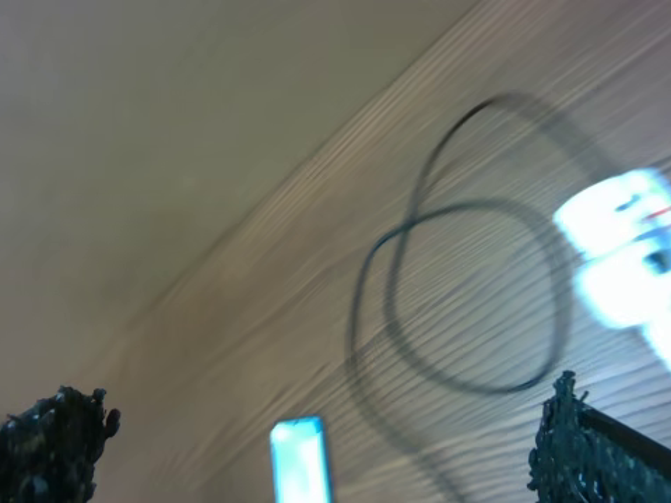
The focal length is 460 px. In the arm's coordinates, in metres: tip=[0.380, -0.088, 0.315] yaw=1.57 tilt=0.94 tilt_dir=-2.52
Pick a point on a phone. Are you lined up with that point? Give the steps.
Phone: pixel (302, 479)
Going straight down, the gripper lands at: (596, 393)
Gap right in the picture: about -0.290 m
Gap up in the picture: about -0.095 m
Picture right, in the arm's axes = (cos(yaw), sin(yaw)) = (cos(1.57), sin(1.57)) = (0.001, 1.000)
Picture up, in the arm's axes = (-sin(yaw), cos(yaw)) = (-1.000, 0.001)
Move = gap right * picture right + gap up * picture up = -0.290 * (0.001, 1.000) + (-0.095) * (-1.000, 0.001) = (0.095, -0.290) m
Goal = tip + move = (0.380, -0.088) + (0.095, -0.290) = (0.475, -0.378) m
Length of the move = sqrt(0.095^2 + (-0.290)^2) = 0.305 m
Lined up (within 0.02 m)? 0.305 >= 0.02, so no
